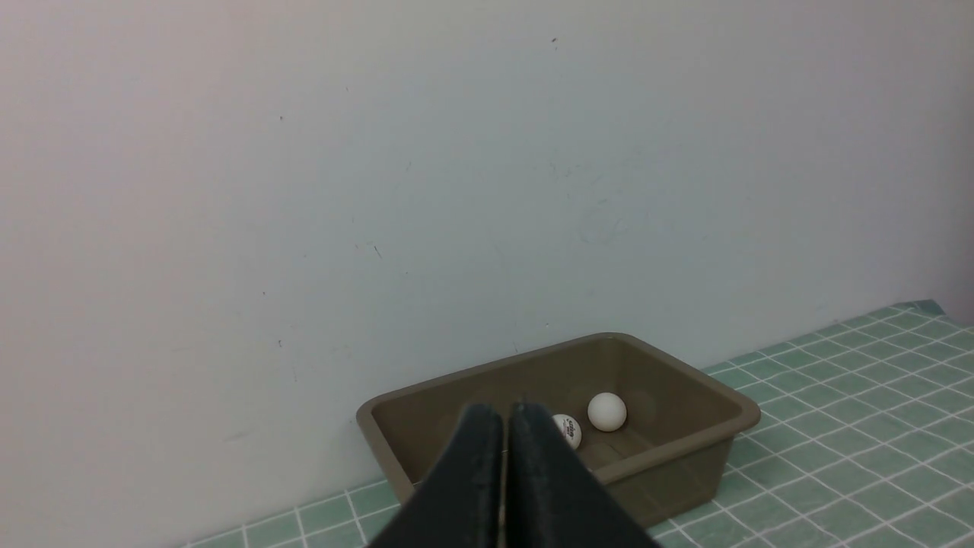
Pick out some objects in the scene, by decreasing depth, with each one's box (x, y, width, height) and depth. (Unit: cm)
white ball: [587, 392, 40, 40], 71.5 cm
brown storage bin: [357, 333, 403, 194], 53.1 cm

